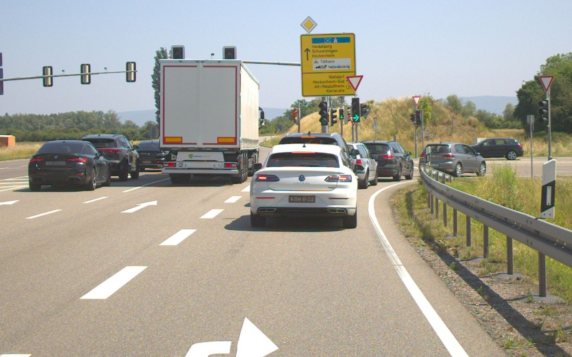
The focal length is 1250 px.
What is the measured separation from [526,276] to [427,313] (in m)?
3.12

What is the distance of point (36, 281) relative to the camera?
13.2 metres

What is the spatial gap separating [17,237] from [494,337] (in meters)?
10.8

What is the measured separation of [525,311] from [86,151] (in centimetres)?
2588

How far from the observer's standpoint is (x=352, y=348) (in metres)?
9.16

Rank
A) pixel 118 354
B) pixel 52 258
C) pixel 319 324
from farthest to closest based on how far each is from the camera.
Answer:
pixel 52 258, pixel 319 324, pixel 118 354

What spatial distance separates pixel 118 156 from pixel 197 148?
4779 millimetres

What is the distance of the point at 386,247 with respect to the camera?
701 inches

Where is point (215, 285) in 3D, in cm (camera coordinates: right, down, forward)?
(-73, 111, 1301)

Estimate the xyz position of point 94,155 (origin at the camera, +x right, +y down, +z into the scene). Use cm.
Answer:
(-548, -66, 3572)

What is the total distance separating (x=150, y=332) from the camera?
9.77m

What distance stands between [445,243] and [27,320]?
9362 millimetres

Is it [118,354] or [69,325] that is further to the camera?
[69,325]

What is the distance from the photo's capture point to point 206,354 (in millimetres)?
8810

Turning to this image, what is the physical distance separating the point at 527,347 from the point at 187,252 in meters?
7.97

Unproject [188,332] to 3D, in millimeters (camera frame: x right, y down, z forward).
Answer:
(-772, 1210, 9915)

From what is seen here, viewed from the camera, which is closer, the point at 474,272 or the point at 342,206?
the point at 474,272

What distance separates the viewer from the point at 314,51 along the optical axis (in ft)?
197

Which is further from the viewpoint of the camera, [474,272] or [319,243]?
[319,243]

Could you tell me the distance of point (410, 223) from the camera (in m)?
22.3

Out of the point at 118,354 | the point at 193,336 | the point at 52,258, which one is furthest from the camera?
the point at 52,258

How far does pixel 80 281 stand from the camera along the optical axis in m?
13.2

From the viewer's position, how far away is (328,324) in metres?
10.2
